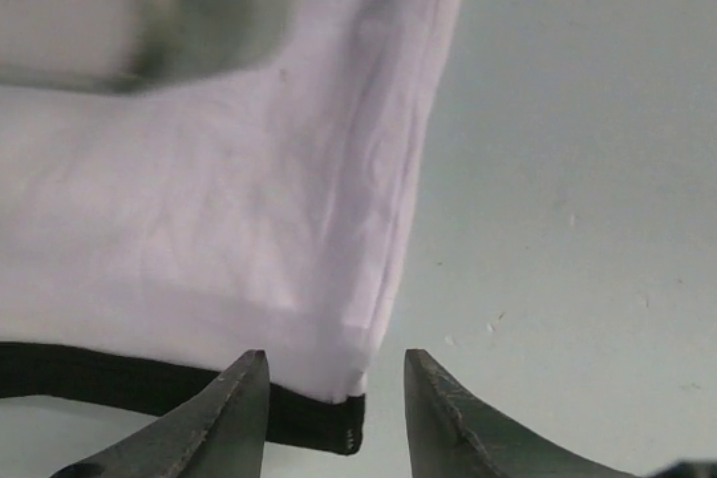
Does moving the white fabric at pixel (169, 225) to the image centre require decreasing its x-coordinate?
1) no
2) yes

1

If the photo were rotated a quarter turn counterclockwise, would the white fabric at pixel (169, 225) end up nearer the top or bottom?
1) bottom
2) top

1

